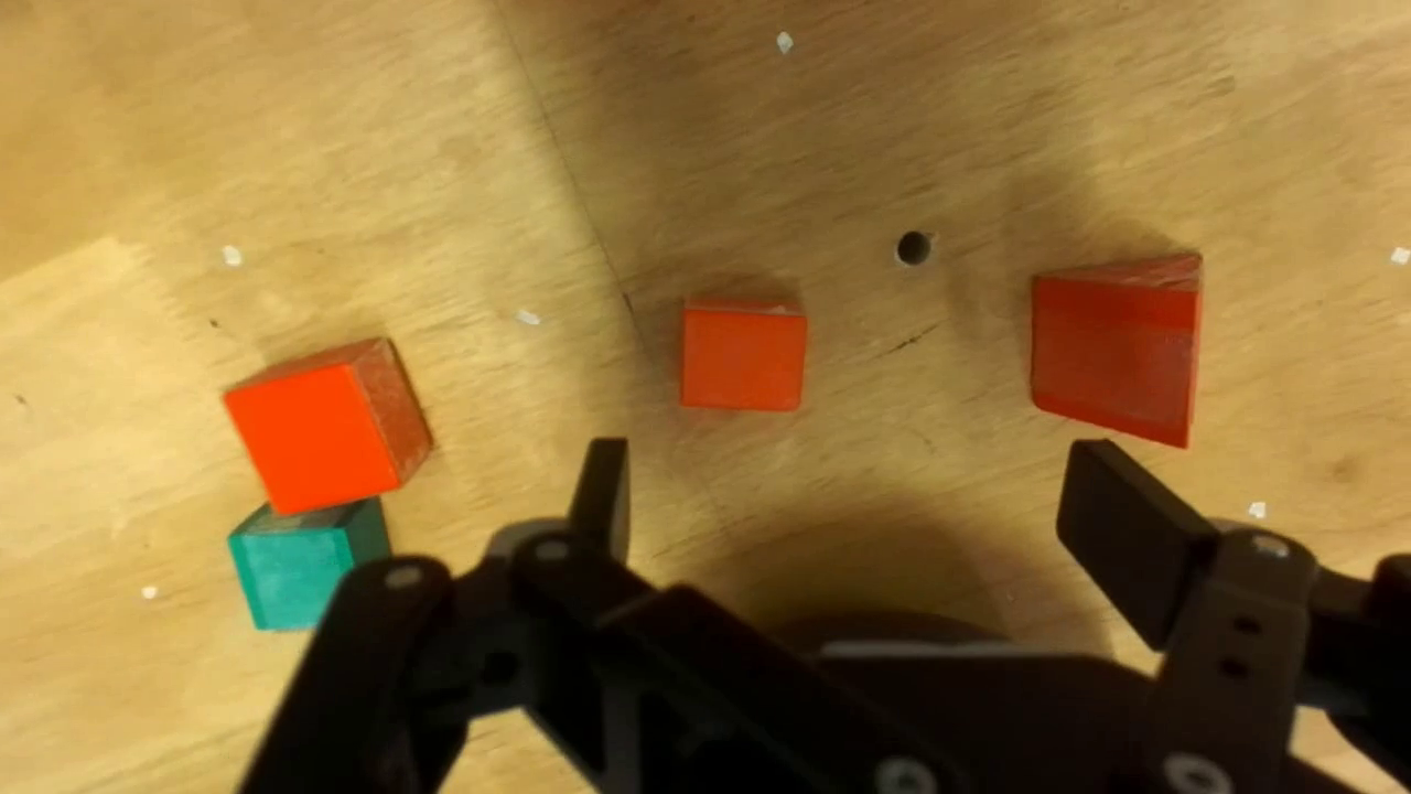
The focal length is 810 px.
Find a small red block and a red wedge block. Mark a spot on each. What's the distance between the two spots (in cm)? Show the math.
Small red block: pixel (744, 355), depth ≈ 21.5 cm
Red wedge block: pixel (1119, 347), depth ≈ 20.6 cm
Offset in the image plane ≈ 9.5 cm
Depth offset = 21.5 - 20.6 = 0.9 cm
Total distance = sqrt(offset in the image plane^2 + depth offset^2) = sqrt(9.5^2 + 0.9^2) = 9.5 cm
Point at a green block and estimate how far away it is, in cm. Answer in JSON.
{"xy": [295, 568], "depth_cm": 22.9}
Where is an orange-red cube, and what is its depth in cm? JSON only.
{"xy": [314, 435], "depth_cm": 21.2}
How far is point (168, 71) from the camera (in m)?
0.208
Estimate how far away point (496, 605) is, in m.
0.110
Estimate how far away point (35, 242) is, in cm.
22.3
